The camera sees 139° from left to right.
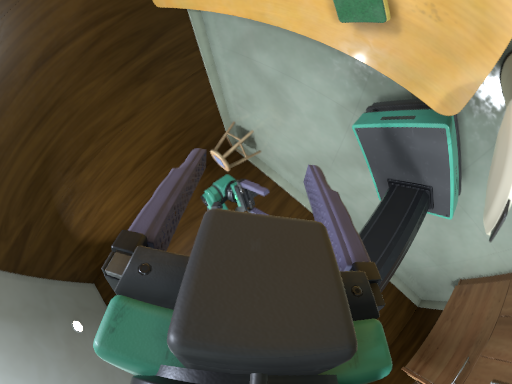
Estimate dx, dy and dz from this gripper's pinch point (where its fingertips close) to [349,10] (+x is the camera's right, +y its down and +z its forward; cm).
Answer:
(16.3, -29.6, 7.9)

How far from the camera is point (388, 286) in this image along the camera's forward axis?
1.82m

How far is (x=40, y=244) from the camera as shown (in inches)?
44.55

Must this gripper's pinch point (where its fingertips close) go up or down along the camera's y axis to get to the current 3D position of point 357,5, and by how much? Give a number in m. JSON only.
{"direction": "up", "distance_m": 0.293}

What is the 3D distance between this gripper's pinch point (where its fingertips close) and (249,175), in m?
2.29

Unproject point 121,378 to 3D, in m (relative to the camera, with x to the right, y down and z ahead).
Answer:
(-1.314, 1.822, 1.179)

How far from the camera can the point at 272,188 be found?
2.37m

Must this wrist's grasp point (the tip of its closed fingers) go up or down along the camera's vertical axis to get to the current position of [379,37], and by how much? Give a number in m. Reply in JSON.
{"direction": "up", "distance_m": 0.267}

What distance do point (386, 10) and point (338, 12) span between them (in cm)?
9.1

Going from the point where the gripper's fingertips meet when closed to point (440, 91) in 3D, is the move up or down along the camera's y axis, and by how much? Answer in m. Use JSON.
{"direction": "up", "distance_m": 0.163}

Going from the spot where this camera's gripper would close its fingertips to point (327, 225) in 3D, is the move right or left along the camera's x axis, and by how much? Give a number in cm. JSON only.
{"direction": "right", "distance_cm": 3.8}

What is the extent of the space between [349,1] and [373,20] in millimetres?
53

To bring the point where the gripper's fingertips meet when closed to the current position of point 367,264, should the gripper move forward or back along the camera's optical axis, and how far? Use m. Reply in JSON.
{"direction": "back", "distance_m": 0.087}

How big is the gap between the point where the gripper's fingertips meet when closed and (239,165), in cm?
237.2

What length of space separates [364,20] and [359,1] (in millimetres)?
37

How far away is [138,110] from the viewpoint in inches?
52.54

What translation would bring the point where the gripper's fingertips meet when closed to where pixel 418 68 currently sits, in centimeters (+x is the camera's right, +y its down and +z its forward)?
(29.6, -20.4, 9.0)

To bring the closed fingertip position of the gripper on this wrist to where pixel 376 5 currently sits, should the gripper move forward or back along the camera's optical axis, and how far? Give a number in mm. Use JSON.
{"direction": "forward", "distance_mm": 37}

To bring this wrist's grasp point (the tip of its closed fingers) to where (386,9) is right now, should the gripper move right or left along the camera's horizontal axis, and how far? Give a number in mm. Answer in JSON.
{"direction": "right", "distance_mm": 213}

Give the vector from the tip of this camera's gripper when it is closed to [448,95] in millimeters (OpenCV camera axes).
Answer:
(350, -154, 74)
